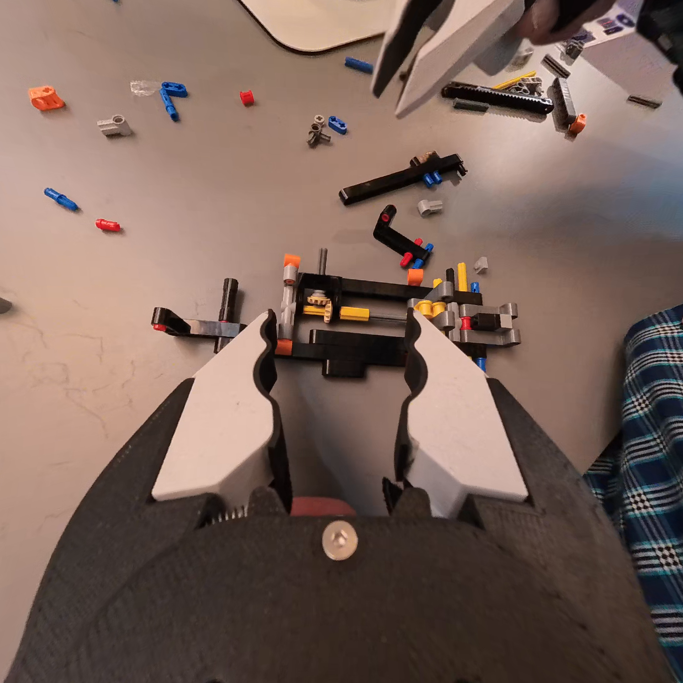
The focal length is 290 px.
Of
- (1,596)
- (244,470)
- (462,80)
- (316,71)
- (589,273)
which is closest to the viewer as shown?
(244,470)

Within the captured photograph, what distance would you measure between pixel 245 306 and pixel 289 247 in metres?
0.048

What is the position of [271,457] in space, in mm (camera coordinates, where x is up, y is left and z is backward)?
(-29, 17, -71)

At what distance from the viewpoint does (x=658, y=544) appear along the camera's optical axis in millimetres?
123

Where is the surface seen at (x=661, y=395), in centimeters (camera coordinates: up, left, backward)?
(-2.6, -15.3, -13.7)

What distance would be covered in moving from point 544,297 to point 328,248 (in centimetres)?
15.0

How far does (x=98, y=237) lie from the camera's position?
162 mm

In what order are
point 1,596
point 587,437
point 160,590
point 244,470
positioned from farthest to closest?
point 587,437
point 1,596
point 244,470
point 160,590

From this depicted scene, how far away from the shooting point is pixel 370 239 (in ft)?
0.621

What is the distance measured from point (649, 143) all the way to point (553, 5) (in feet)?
0.742

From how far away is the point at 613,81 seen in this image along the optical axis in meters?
0.291

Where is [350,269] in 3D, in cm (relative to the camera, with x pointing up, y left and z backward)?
(4.5, -0.6, -18.0)

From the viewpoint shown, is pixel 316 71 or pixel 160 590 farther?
pixel 316 71

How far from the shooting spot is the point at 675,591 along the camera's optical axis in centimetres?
11.5

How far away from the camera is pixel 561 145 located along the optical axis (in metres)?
0.248

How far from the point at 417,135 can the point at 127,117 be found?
0.673 ft

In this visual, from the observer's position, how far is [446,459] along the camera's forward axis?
0.066m

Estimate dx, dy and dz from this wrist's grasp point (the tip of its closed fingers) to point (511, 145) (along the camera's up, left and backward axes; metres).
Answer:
(0.148, -0.141, -0.087)

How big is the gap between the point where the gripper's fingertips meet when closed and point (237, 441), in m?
0.094

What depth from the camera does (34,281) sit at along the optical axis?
15.0 centimetres

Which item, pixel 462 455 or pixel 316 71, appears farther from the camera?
pixel 316 71

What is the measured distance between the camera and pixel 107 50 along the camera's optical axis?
20.5 cm

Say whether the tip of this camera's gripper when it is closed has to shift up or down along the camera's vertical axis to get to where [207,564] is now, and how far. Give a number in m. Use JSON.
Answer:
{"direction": "down", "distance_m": 0.051}

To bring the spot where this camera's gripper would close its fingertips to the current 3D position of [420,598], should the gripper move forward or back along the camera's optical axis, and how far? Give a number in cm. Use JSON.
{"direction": "back", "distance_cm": 10.9}

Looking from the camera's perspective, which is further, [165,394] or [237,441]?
[165,394]

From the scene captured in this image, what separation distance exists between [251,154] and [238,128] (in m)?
0.025

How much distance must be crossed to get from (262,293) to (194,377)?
8.6 centimetres
